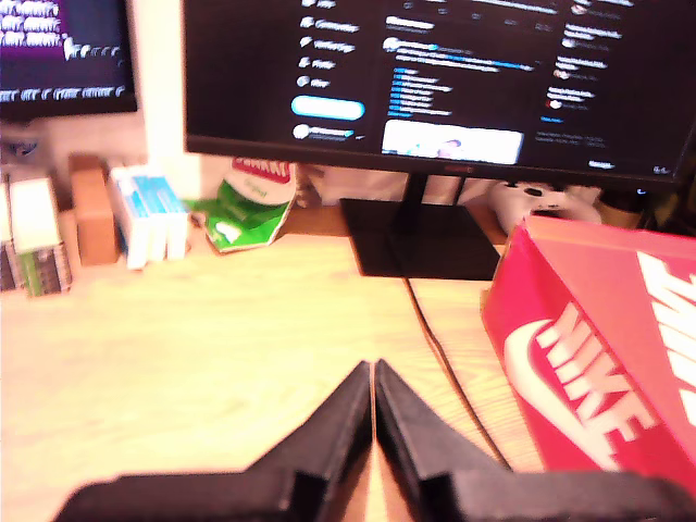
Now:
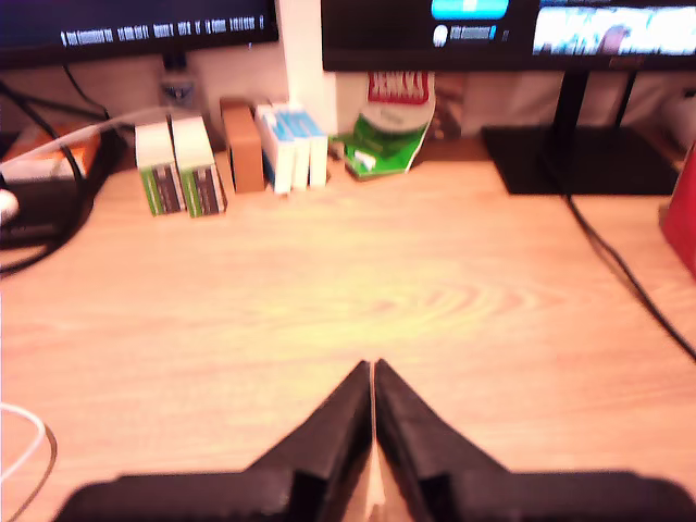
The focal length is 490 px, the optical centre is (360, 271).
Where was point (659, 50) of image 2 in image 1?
[484, 162]
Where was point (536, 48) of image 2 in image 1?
[385, 150]
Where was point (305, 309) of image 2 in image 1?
[155, 413]
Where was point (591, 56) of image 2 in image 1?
[429, 160]
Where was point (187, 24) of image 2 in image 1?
[33, 91]
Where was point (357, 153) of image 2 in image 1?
[218, 226]
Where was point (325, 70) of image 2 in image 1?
[187, 150]
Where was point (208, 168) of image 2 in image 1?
[51, 249]
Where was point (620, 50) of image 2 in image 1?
[453, 159]
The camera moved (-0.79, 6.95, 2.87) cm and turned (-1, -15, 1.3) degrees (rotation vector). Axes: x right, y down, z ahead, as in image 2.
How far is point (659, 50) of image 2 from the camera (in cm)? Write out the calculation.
Match in image 1: (484, 162)
Lens distortion: small
With the camera's turn undone = (484, 162) rotated by (1, 15, -1.3) degrees = (632, 136)
Shift in y = 136 − 50 = 86 px
Pixels from centre = 136 − 271 = -135 px
Depth = (focal length × move down − pixels from centre × move ahead) ÷ shift = (490 × 6.95 − (-135) × 2.87) ÷ 86 = (3405.5 − (-387.45)) ÷ 86 = 3792.95 ÷ 86 = 44.1 cm
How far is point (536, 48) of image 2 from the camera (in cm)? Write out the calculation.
Match in image 1: (385, 150)
Lens distortion: small
With the camera's turn undone = (385, 150) rotated by (1, 15, -1.3) degrees = (516, 133)
Shift in y = 133 − 48 = 85 px
Pixels from centre = 133 − 271 = -138 px
Depth = (focal length × move down − pixels from centre × move ahead) ÷ shift = (490 × 6.95 − (-138) × 2.87) ÷ 85 = (3405.5 − (-396.06)) ÷ 85 = 3801.56 ÷ 85 = 44.7 cm
